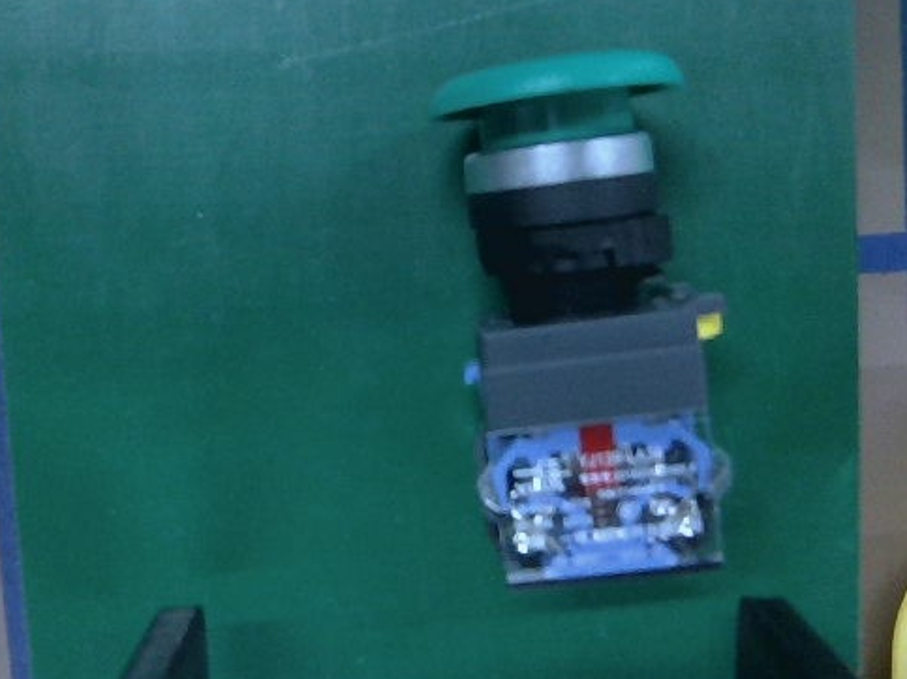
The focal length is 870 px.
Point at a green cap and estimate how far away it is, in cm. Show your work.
Pixel: (554, 98)
Endpoints: (435, 115), (680, 82)
Apparent size = √((680 - 435)² + (115 - 82)²) = 247 px
Physical size ≈ 3.8 cm
Depth = focal length · physical size / apparent size = 870 · 3.8 / 247 = 13.4 cm
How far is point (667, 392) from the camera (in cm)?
12.6
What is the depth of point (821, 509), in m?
0.154
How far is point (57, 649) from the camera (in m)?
0.155
